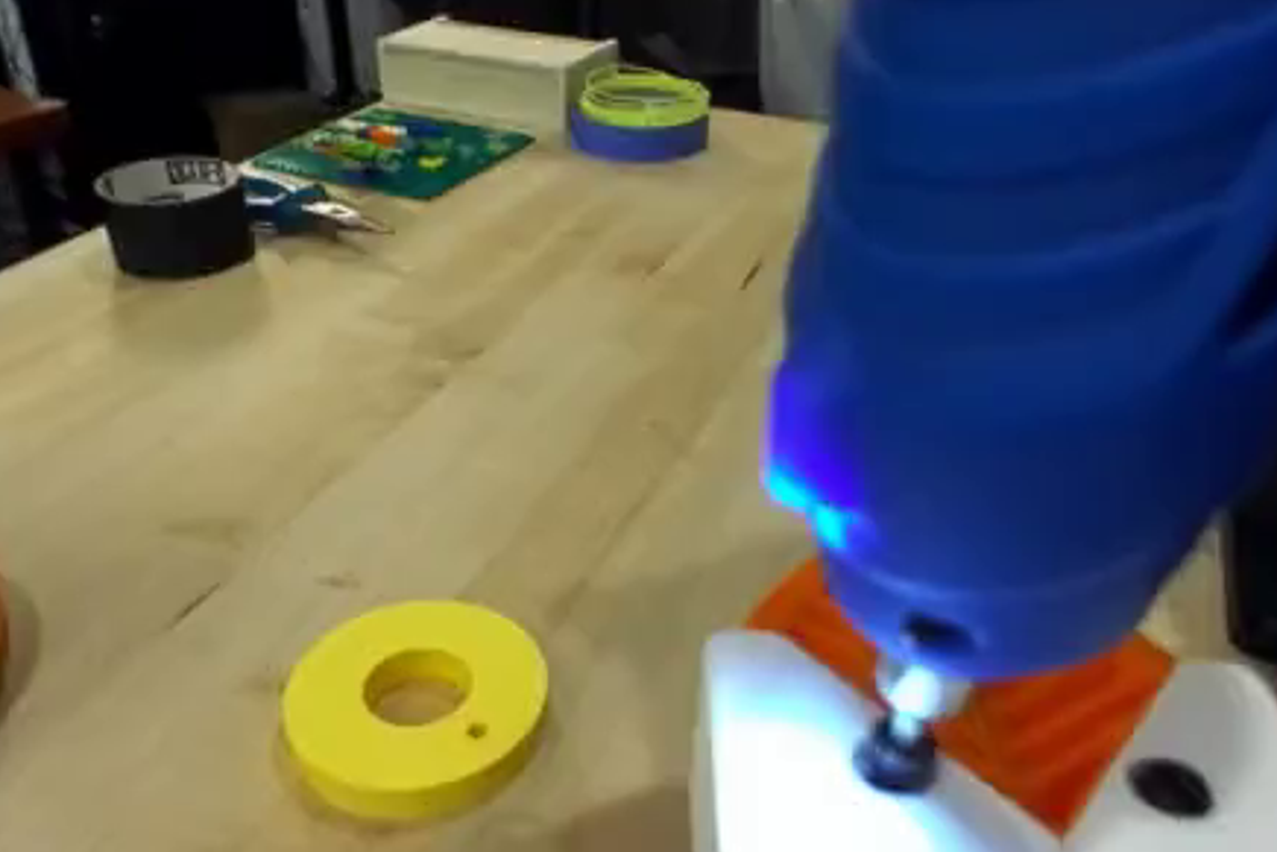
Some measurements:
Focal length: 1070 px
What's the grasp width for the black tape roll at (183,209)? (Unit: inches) 3.2 in
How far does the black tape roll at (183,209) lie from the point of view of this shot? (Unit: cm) 64.1 cm
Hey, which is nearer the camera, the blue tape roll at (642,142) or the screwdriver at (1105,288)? the screwdriver
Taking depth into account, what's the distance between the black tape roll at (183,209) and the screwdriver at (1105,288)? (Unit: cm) 64.9 cm
